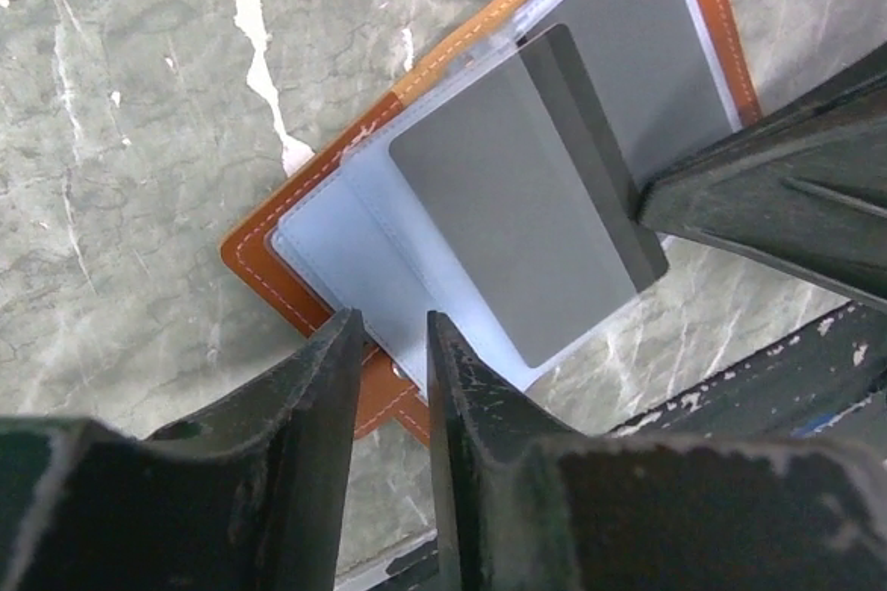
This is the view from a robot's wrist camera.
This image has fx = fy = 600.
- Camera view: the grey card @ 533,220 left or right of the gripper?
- Right.
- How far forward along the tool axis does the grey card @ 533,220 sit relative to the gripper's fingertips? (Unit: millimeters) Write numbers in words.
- Thirty-six millimetres.
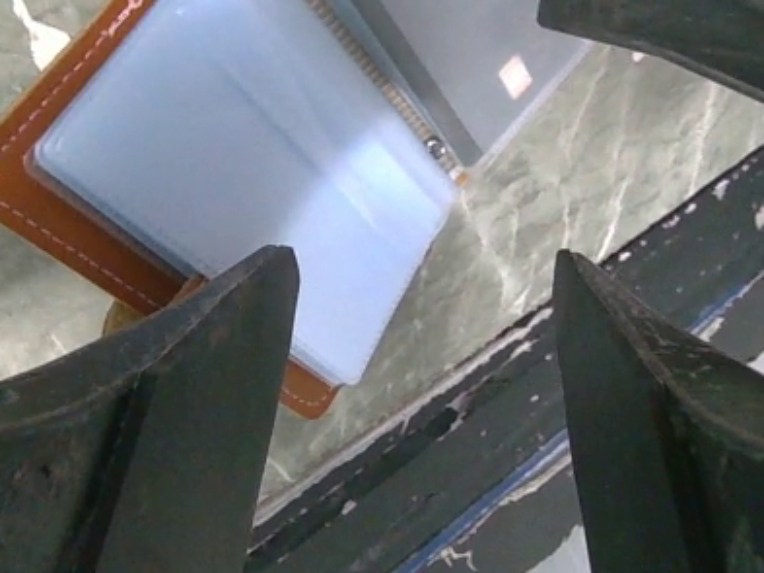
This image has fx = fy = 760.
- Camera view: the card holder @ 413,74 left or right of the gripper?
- Left.
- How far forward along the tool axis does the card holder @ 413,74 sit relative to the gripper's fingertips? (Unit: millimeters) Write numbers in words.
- Fifty-nine millimetres.
